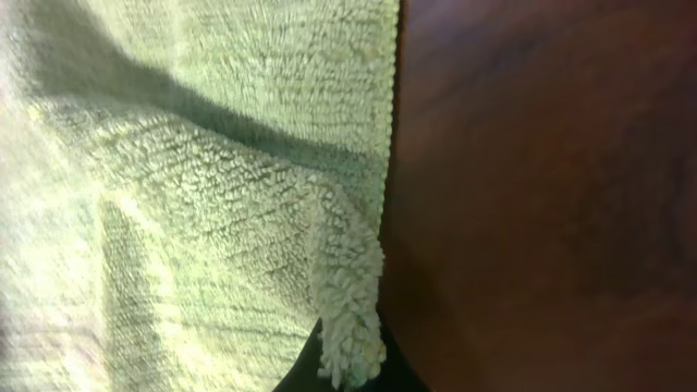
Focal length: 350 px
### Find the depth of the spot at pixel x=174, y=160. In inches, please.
3.9 inches

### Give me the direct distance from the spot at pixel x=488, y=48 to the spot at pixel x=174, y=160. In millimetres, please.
85 millimetres

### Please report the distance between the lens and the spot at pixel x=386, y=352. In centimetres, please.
6.7 centimetres

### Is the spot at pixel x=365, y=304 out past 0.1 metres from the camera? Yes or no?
no

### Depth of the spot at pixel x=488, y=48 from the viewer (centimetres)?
7.5 centimetres

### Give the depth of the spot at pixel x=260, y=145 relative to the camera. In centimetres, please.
9.6 centimetres

